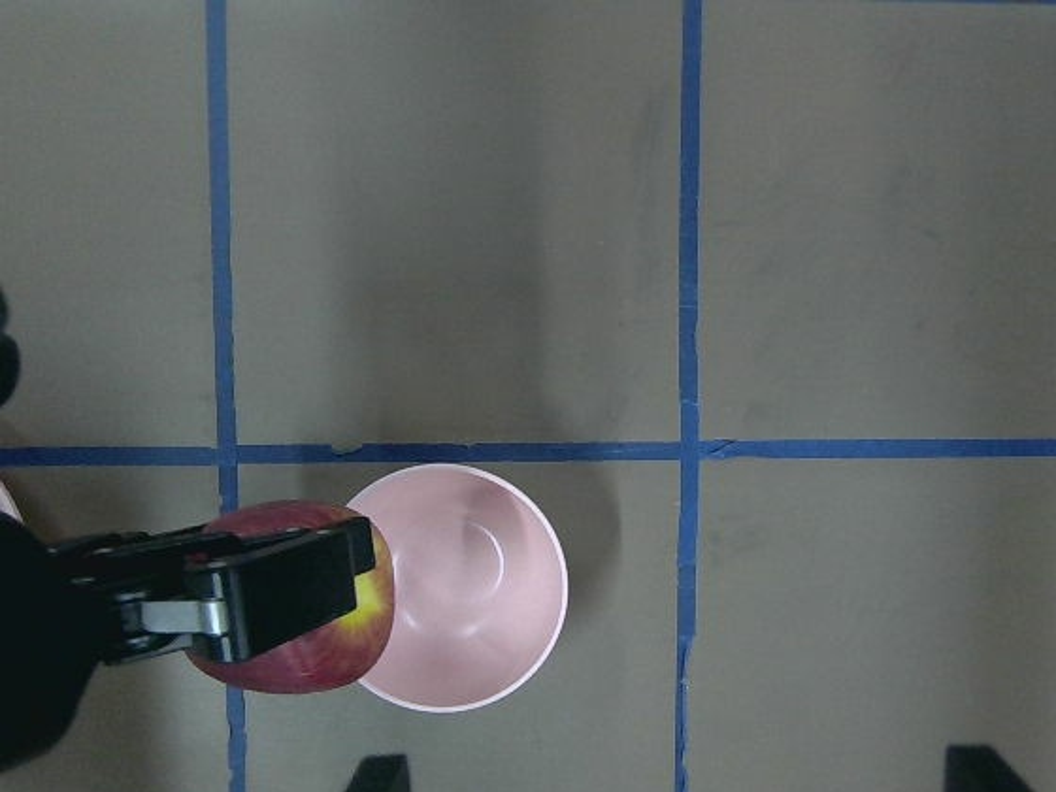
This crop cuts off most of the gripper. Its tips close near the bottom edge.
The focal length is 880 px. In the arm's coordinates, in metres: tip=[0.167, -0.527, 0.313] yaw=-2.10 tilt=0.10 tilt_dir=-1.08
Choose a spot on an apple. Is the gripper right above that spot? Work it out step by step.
Apple: pixel (336, 651)
Spot straight below the gripper: (606, 551)
Error right in the picture: about -0.110 m
Error up in the picture: about -0.018 m
Picture right, in the arm's axes = (cos(yaw), sin(yaw)) = (cos(-2.10), sin(-2.10)) = (-0.505, -0.863)
Picture up, in the arm's axes = (-sin(yaw), cos(yaw)) = (0.863, -0.505)
Move = error right * picture right + error up * picture up = -0.110 * (-0.505, -0.863) + (-0.018) * (0.863, -0.505) = (0.040, 0.104) m
Target = tip + move = (0.167, -0.527) + (0.040, 0.104) = (0.207, -0.423) m
Length of the move = sqrt(0.040^2 + 0.104^2) = 0.111 m
Lined up (within 0.02 m)? 0.111 >= 0.02, so no
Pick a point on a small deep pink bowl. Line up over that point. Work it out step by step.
Small deep pink bowl: pixel (479, 561)
Spot straight below the gripper: (606, 551)
Error right in the picture: about -0.069 m
Error up in the picture: about -0.003 m
Picture right, in the arm's axes = (cos(yaw), sin(yaw)) = (cos(-2.10), sin(-2.10)) = (-0.505, -0.863)
Picture up, in the arm's axes = (-sin(yaw), cos(yaw)) = (0.863, -0.505)
Move = error right * picture right + error up * picture up = -0.069 * (-0.505, -0.863) + (-0.003) * (0.863, -0.505) = (0.032, 0.061) m
Target = tip + move = (0.167, -0.527) + (0.032, 0.061) = (0.199, -0.466) m
Length of the move = sqrt(0.032^2 + 0.061^2) = 0.069 m
Lined up before the move (within 0.02 m)? 0.069 >= 0.02, so no
